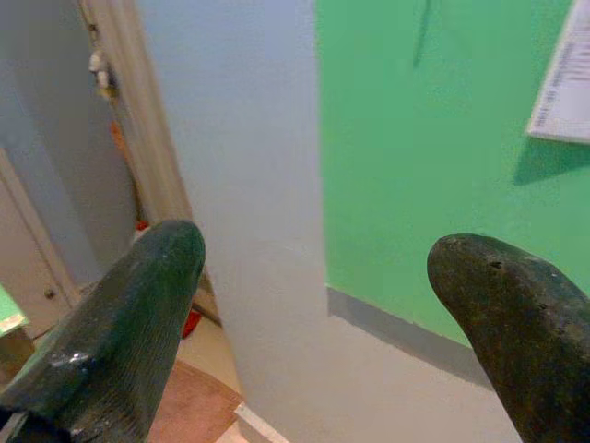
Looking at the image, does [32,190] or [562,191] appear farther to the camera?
[32,190]

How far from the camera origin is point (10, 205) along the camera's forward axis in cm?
100.9

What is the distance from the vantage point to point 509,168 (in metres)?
0.281

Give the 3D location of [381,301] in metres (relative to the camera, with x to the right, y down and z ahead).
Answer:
(0.103, 0.095, 0.431)

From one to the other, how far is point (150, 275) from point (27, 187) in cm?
119.8

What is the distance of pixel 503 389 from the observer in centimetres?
7.6

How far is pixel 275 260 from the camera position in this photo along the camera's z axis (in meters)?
0.579

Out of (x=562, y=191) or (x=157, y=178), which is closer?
(x=562, y=191)

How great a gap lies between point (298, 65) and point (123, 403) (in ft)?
1.287

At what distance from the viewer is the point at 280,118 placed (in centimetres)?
44.4

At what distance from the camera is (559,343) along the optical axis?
0.201ft

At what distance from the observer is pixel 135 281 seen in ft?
0.228

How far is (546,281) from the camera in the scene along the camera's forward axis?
67 millimetres

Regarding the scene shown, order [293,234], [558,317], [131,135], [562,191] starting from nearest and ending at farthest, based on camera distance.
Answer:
[558,317] < [562,191] < [293,234] < [131,135]

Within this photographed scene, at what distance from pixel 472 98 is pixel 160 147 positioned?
737 mm

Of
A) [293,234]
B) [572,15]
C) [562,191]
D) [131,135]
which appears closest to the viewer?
[572,15]

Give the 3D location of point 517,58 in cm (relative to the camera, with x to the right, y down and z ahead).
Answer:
(15.3, -11.0, 24.9)

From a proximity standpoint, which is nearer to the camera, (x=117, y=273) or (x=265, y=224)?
(x=117, y=273)

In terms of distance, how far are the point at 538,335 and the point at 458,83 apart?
0.262 m

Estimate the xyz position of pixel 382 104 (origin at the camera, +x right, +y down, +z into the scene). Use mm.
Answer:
(80, -103, 329)

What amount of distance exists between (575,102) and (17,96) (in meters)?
1.184

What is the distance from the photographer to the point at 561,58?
22.2 cm

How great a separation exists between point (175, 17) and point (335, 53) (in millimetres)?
253
